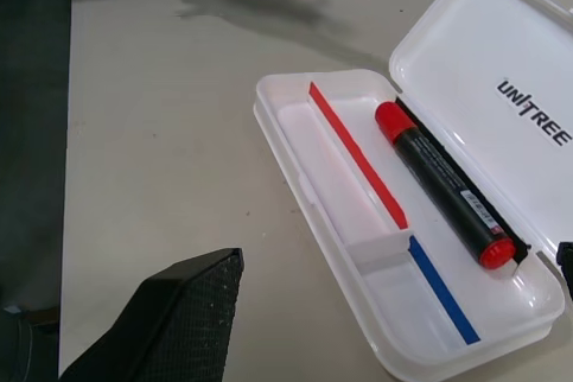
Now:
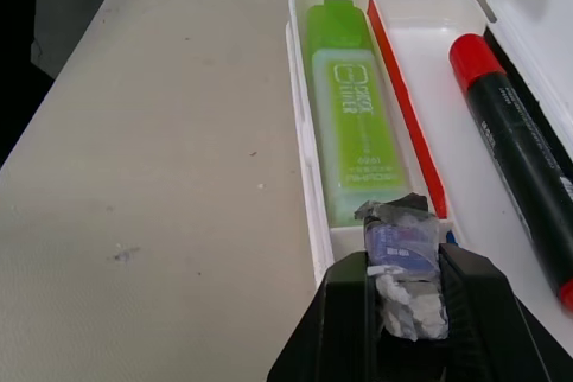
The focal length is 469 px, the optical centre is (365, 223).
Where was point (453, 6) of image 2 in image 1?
[369, 82]
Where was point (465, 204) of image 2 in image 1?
[411, 216]
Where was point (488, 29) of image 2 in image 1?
[398, 97]
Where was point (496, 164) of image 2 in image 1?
[423, 188]
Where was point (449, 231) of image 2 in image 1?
[411, 236]
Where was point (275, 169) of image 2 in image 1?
[277, 211]
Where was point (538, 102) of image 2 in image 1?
[442, 145]
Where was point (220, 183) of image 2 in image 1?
[242, 227]
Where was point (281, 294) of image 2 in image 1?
[311, 292]
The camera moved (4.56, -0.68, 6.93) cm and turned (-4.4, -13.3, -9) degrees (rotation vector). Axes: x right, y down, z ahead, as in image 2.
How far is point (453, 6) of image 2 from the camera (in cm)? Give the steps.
Same point in image 1: (369, 82)
Lens distortion: small
Corrected for the turn = (369, 82) rotated by (4.4, 13.3, 9) degrees = (508, 47)
Disparity in x = 508 - 453 = 55 px
Pixels from centre = 508 - 365 = 143 px
Depth = (focal length · move right - pixels from centre · move ahead) / disparity = (469 · 4.56 - 143 · 6.93) / 55 = (2138.64 - 990.99) / 55 = 1147.65 / 55 = 20.9 cm
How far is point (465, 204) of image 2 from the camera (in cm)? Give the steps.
Same point in image 1: (411, 216)
Lens distortion: small
Corrected for the turn = (411, 216) rotated by (4.4, 13.3, 9) degrees = (529, 195)
Disparity in x = 529 - 465 = 64 px
Pixels from centre = 529 - 365 = 164 px
Depth = (focal length · move right - pixels from centre · move ahead) / disparity = (469 · 4.56 - 164 · 6.93) / 64 = (2138.64 - 1136.52) / 64 = 1002.12 / 64 = 15.7 cm
